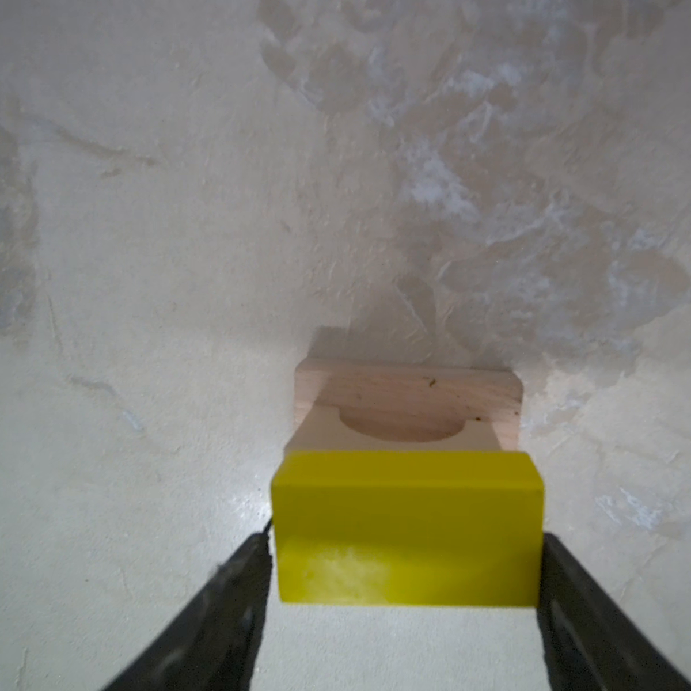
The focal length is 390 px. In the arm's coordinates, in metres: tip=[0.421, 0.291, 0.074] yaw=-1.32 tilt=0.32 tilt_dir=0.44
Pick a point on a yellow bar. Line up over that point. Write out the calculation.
Yellow bar: pixel (406, 526)
Where the gripper would land: (397, 563)
Gap right in the image ≈ 0.002 m
Gap up in the image ≈ 0.013 m
Image right, in the arm's axes = (cos(yaw), sin(yaw)) = (cos(-1.32), sin(-1.32)) = (0.248, -0.969)
Image up, in the arm's axes = (-sin(yaw), cos(yaw)) = (0.969, 0.248)
Move = gap right × image right + gap up × image up = 0.002 × (0.248, -0.969) + 0.013 × (0.969, 0.248) = (0.013, 0.001) m
New position = tip + move = (0.421, 0.291) + (0.013, 0.001) = (0.434, 0.292) m
Length of the move = √(0.013² + 0.001²) = 0.013 m
Lined up to begin with (within 0.02 m)? 0.013 < 0.02, so yes
